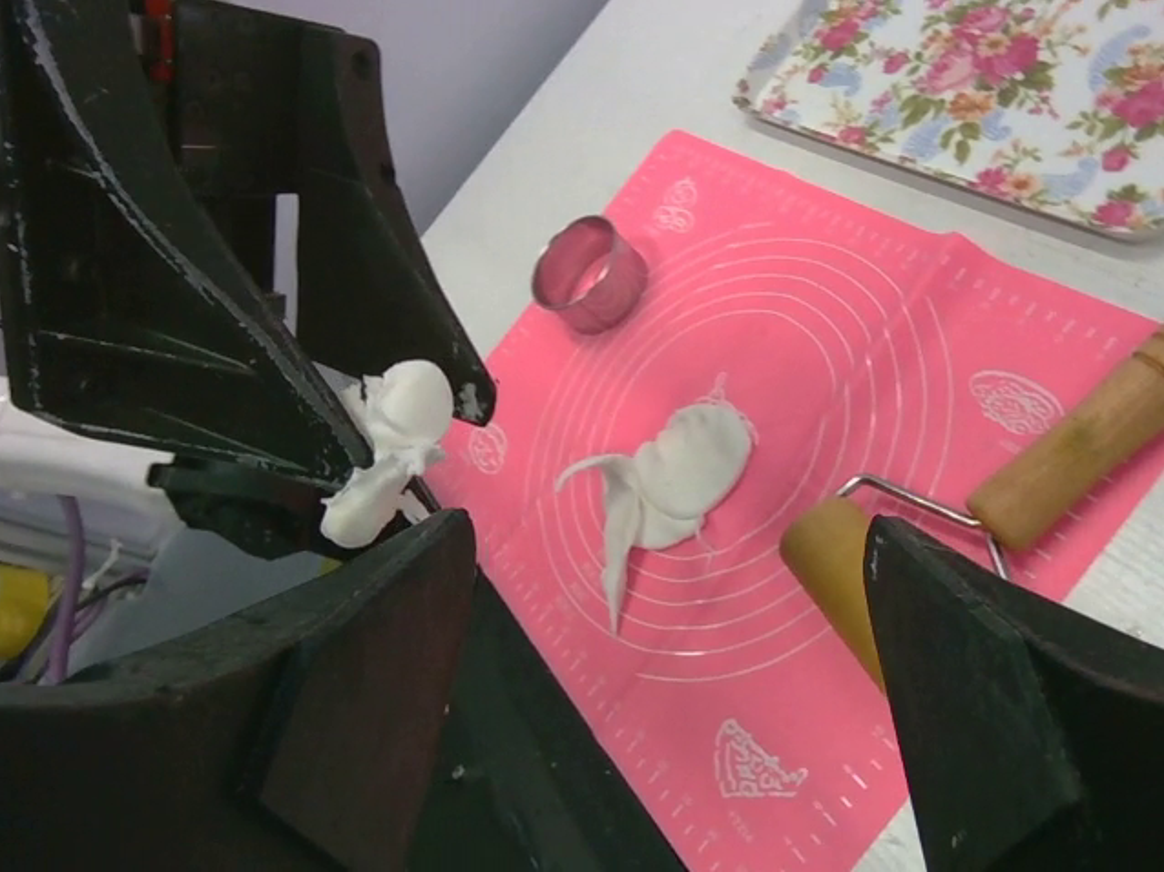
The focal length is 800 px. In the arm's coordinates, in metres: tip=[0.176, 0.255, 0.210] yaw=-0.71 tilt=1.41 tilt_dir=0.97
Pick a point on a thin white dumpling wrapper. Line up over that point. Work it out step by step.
Thin white dumpling wrapper: pixel (670, 480)
Where the gripper would land: (974, 699)
Gap right in the picture: about -0.137 m
Gap up in the picture: about 0.125 m
Picture right, in the arm's axes = (cos(yaw), sin(yaw)) = (cos(-0.71), sin(-0.71)) = (0.758, -0.652)
Picture up, in the arm's axes = (-sin(yaw), cos(yaw)) = (0.652, 0.758)
Move = gap right * picture right + gap up * picture up = -0.137 * (0.758, -0.652) + 0.125 * (0.652, 0.758) = (-0.022, 0.184) m
New position = tip + move = (0.176, 0.255) + (-0.022, 0.184) = (0.154, 0.439) m
Distance to move = sqrt((-0.022)^2 + 0.184^2) = 0.185 m
Lined up already (within 0.02 m)? 0.185 >= 0.02, so no
